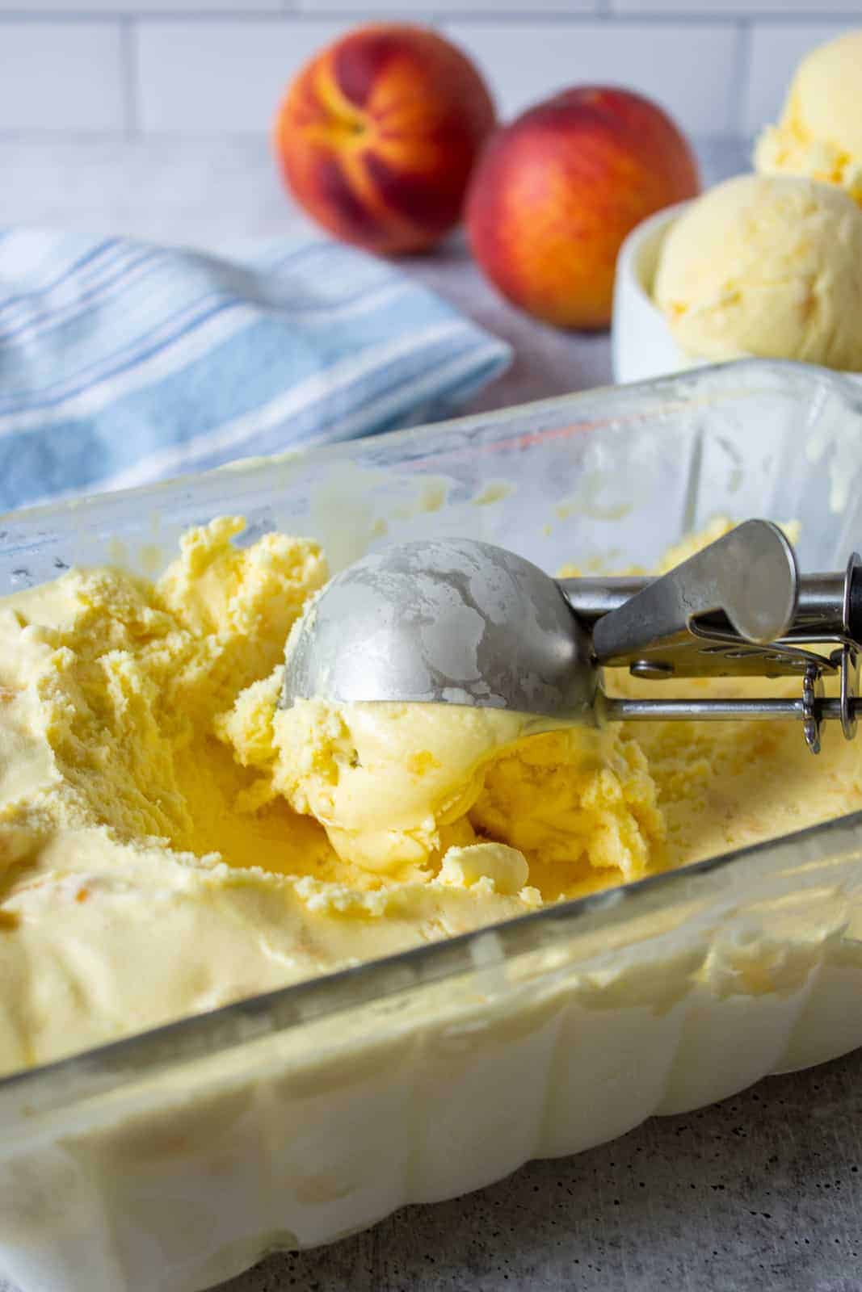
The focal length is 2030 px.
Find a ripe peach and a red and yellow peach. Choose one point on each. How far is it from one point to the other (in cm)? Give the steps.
Ripe peach: at (573, 199), depth ≈ 58.8 cm
Red and yellow peach: at (385, 137), depth ≈ 63.4 cm
Gap across the image ≈ 6.3 cm
Depth gap = 63.4 - 58.8 = 4.6 cm
Straight-line distance = sqrt(gap across the image^2 + depth gap^2) = sqrt(6.3^2 + 4.6^2) = 7.8 cm
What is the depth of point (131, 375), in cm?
55.7
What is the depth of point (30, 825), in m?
0.39
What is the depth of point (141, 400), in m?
0.55
